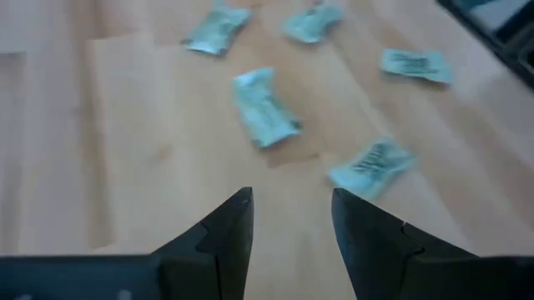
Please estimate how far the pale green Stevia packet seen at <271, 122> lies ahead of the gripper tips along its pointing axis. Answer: 0.068 metres
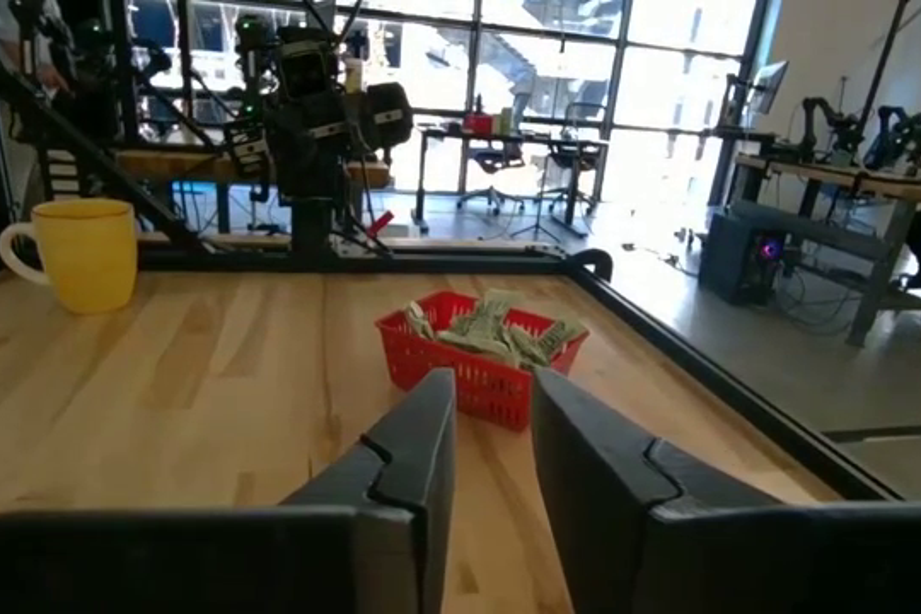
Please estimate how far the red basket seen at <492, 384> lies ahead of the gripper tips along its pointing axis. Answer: 0.271 metres
